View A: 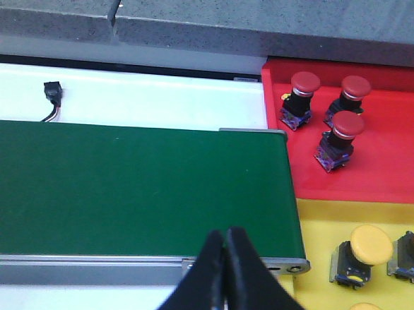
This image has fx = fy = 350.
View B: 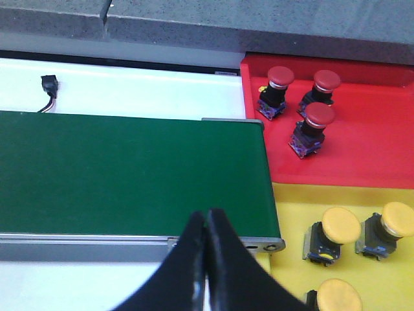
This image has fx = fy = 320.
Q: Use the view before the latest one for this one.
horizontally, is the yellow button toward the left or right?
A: right
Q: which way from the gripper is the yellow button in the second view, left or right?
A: right
